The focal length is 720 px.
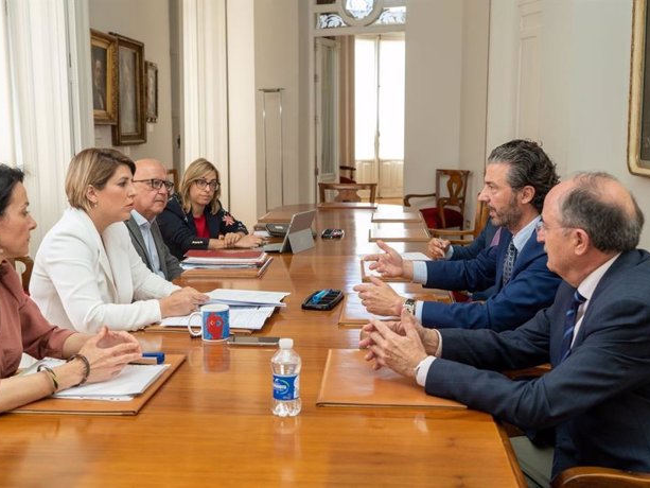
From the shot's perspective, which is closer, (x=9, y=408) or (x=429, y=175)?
(x=9, y=408)

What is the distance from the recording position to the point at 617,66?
4.36 metres

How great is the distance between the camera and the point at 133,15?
6.82m

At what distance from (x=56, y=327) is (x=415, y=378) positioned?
110cm

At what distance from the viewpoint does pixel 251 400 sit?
5.45 feet

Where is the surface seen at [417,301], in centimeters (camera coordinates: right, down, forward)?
(31, 19, 240)

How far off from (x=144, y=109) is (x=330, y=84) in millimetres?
4034

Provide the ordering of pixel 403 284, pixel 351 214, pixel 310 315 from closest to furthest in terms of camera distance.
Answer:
pixel 310 315 → pixel 403 284 → pixel 351 214

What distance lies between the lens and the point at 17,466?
1.32m

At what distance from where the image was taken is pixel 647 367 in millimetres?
1543

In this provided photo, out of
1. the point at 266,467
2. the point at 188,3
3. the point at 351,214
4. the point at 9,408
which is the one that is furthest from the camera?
the point at 188,3

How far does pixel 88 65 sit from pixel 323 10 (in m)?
5.47

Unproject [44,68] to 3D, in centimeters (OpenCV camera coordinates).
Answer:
(-169, -105, 428)

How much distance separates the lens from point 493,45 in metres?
6.86

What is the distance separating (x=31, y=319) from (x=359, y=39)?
11.8m

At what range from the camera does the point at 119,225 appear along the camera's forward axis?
9.16 ft

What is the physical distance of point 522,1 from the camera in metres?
6.19

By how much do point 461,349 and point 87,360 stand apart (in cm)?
99

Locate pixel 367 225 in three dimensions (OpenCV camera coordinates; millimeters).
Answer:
(302, -132, 5094)

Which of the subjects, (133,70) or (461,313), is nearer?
(461,313)

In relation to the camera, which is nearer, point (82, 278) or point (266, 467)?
point (266, 467)

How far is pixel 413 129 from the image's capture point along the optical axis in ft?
29.9

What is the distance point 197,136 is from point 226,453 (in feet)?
22.8
